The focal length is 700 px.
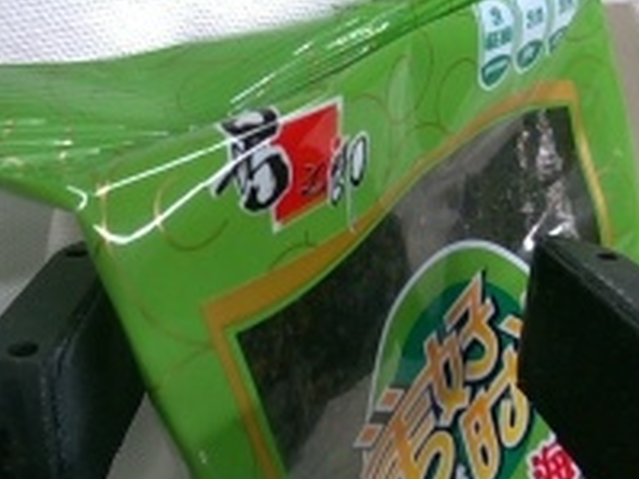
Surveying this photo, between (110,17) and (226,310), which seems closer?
(226,310)

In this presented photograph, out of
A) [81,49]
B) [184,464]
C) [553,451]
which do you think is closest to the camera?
[184,464]

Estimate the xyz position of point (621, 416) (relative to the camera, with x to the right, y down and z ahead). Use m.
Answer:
(0.034, 0.020, 0.080)

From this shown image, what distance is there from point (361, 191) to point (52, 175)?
37mm

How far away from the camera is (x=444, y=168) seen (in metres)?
0.101

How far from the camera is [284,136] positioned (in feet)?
0.241

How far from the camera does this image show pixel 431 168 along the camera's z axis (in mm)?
98

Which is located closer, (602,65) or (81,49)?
(81,49)

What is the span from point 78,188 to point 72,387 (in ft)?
0.073

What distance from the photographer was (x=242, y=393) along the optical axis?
0.249 feet

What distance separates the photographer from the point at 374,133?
3.34 inches

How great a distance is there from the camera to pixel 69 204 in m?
0.060

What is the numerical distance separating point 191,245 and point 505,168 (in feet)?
0.200

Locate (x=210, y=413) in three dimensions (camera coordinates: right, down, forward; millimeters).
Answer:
(-12, 19, 73)

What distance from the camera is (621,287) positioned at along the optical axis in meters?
0.085

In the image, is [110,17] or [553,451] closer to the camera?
[110,17]

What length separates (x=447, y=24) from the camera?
0.308 feet

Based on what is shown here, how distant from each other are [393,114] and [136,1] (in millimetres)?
40

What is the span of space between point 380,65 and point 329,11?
3.5 cm

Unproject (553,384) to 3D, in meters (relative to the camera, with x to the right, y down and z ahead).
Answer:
(0.031, 0.019, 0.092)

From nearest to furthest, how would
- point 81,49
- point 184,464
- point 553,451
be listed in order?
1. point 184,464
2. point 81,49
3. point 553,451

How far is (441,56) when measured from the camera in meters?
0.094

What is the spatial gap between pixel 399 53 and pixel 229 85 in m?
0.023
